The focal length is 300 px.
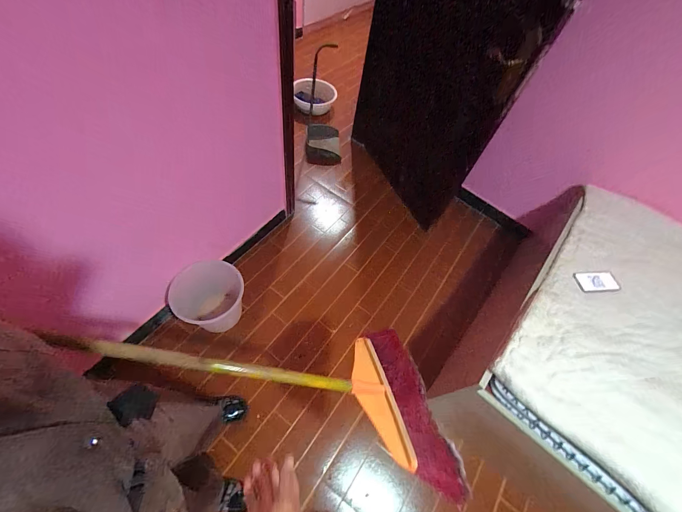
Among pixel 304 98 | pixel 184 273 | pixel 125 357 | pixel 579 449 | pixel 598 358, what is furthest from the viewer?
pixel 304 98

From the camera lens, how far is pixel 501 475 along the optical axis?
114.1 centimetres

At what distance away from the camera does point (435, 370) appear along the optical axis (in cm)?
128.7

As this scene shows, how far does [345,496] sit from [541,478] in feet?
2.520

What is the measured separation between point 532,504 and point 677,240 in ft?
3.898

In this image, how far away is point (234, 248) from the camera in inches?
54.55

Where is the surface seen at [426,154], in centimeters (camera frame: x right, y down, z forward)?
(44.8, -53.3, 155.3)

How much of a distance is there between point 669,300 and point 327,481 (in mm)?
1395

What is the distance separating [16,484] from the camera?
0.152 m

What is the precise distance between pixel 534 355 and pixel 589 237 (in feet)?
1.993

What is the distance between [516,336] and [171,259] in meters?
1.230

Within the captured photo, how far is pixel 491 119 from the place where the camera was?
118.4cm

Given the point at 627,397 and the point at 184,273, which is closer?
the point at 627,397

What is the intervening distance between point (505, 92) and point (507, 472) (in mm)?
1461

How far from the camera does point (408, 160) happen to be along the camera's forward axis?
1.641 m

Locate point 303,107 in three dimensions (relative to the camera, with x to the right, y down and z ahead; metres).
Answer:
(-0.252, -0.993, 1.976)

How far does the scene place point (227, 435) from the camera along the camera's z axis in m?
1.091

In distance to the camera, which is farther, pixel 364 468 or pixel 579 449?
pixel 364 468

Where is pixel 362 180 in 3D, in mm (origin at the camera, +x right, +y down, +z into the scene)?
(130, -466, 1823)

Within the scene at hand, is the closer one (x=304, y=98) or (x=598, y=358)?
(x=598, y=358)

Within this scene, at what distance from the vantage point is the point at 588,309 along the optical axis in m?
0.993

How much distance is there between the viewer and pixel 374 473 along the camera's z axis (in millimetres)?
1126

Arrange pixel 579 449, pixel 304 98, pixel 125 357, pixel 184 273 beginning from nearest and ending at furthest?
pixel 125 357 → pixel 579 449 → pixel 184 273 → pixel 304 98
